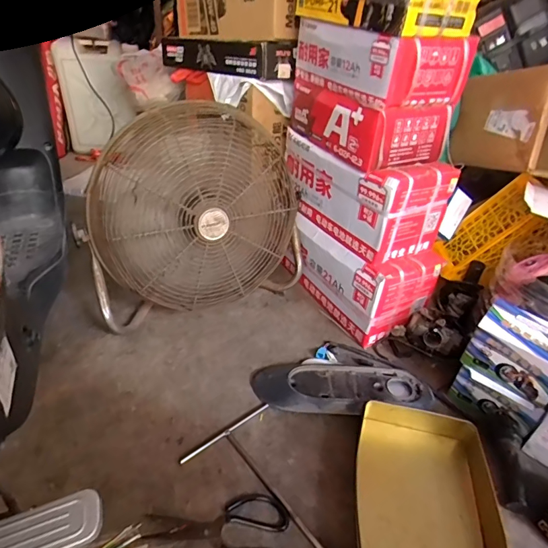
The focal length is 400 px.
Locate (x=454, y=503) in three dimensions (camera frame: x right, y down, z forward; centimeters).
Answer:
(31.1, 39.6, 69.6)

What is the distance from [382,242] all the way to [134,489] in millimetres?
662

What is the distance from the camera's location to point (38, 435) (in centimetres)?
72.1

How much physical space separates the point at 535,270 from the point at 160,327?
2.756 feet

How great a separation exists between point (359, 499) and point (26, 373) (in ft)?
1.763

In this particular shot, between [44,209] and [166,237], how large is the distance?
296 millimetres

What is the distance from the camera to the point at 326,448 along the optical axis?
2.437ft

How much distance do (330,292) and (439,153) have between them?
41.6 cm

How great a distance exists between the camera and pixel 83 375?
0.841 metres

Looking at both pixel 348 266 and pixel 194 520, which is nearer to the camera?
pixel 194 520

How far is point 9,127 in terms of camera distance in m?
0.798

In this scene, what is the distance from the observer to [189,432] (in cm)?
74.6

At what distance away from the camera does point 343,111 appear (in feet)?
2.787

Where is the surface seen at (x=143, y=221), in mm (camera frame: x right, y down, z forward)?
(-255, -102, 788)

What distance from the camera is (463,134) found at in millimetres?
1048

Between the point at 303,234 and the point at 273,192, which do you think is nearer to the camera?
the point at 273,192

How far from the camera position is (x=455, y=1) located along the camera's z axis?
709 millimetres

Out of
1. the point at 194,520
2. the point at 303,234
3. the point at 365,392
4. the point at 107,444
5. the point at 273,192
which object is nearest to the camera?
the point at 194,520

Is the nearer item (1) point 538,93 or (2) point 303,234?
(1) point 538,93

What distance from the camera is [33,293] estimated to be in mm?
646

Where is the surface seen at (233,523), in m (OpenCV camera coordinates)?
(-0.063, 0.386, 0.625)

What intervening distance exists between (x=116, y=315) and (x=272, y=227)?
1.439 feet

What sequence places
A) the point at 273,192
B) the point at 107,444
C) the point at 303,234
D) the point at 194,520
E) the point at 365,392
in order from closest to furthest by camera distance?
the point at 194,520
the point at 107,444
the point at 365,392
the point at 273,192
the point at 303,234
